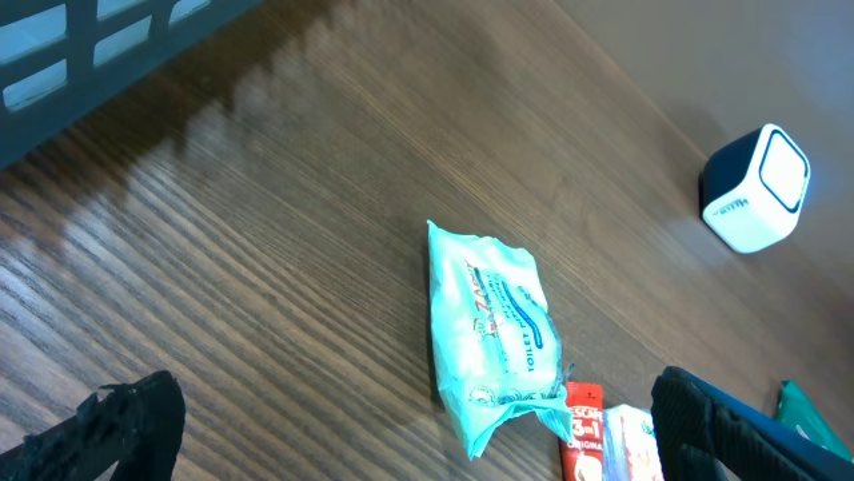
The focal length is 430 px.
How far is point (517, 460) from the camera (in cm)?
23.1
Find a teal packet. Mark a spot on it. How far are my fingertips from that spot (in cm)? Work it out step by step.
Where the fingertips would meet: pixel (424, 395), depth ≈ 9.5 cm
Teal packet: pixel (497, 341), depth ≈ 20.8 cm
Forward = object depth − fingertip depth = 20.8 − 9.5 = 11.3 cm
Right of the fingertips ≈ 3.4 cm
Down from the fingertips ≈ 1.4 cm
Distance = √(forward² + right² + down²) = √(11.3² + 3.4² + 1.4²) = 11.9 cm
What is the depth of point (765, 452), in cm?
6.2
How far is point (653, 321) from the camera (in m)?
0.356
